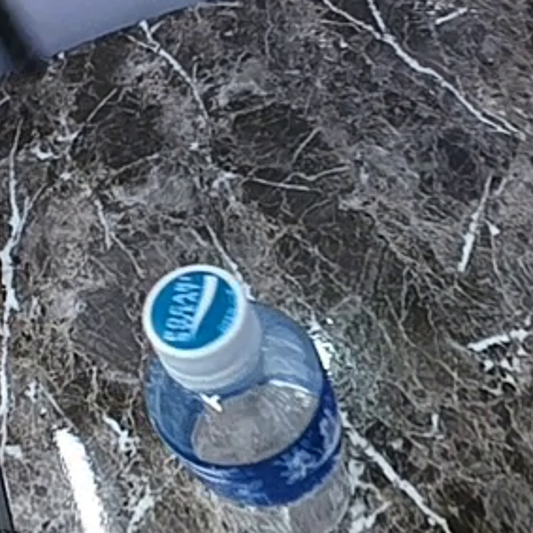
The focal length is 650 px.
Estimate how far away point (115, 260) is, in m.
0.433
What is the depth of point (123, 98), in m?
0.523
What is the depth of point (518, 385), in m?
0.368
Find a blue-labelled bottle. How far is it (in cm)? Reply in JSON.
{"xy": [240, 392], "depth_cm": 18.9}
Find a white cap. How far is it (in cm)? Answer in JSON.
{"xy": [198, 317], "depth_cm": 17.1}
